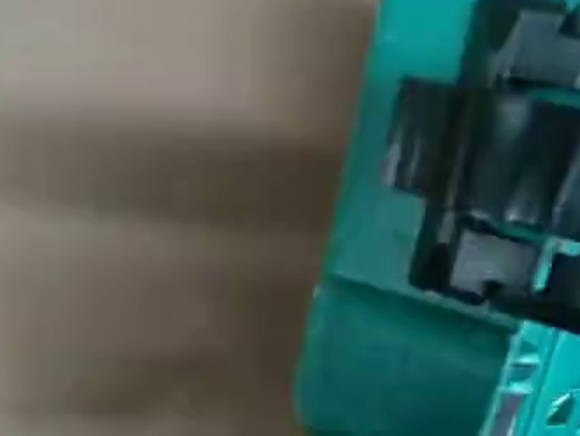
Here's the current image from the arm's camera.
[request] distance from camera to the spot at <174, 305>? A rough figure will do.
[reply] The spot at <174, 305> sits about 27 centimetres away.
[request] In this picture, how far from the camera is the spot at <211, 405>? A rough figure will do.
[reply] Maybe 29 centimetres.
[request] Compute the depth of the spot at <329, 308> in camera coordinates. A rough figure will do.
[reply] The depth is 13 centimetres.
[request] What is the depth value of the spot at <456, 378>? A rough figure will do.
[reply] Approximately 12 centimetres.
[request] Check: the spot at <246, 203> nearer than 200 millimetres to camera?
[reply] no
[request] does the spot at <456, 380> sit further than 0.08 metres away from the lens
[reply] yes
